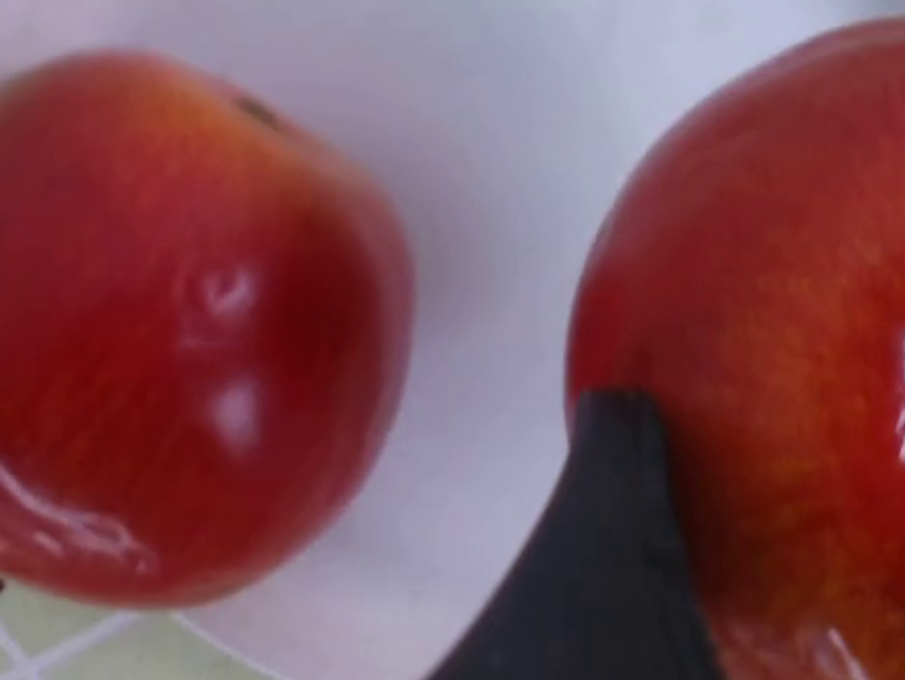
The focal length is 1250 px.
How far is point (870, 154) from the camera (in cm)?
10.3
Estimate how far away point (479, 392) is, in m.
0.234
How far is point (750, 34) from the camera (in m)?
0.219
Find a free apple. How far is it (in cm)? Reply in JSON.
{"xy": [123, 324], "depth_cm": 15.7}
